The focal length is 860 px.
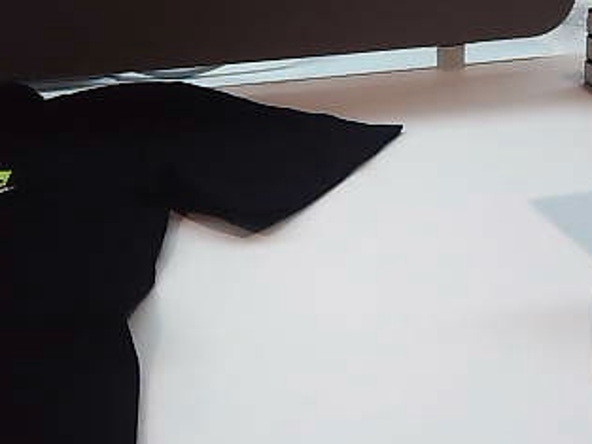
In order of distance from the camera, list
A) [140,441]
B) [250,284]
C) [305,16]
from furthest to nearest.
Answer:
[305,16] > [250,284] > [140,441]

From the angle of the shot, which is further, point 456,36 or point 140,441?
point 456,36

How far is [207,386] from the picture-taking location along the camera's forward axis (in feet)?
1.264

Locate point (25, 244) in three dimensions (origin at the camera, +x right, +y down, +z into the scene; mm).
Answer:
(-162, 14, 522)

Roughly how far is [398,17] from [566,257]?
0.349 meters

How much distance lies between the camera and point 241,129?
679 millimetres

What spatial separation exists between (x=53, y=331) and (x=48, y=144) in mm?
285

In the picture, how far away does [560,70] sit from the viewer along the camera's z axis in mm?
749

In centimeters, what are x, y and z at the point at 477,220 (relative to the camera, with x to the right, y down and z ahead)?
(10.8, -0.1, 50.8)

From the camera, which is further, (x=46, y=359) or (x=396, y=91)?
(x=396, y=91)

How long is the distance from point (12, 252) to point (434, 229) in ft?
0.818

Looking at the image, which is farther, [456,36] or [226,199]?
[456,36]

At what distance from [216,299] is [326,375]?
93mm

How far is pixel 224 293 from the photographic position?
0.459m

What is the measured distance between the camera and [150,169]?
613 millimetres

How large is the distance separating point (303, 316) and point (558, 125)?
303mm

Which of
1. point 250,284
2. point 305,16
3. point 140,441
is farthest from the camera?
point 305,16

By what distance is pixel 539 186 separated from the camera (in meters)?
0.544

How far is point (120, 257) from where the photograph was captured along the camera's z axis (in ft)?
1.626

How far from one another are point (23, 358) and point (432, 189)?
0.274 metres

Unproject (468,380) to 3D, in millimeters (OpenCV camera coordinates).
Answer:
(75, 69, 371)

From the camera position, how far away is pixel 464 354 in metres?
0.389

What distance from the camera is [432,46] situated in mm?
758
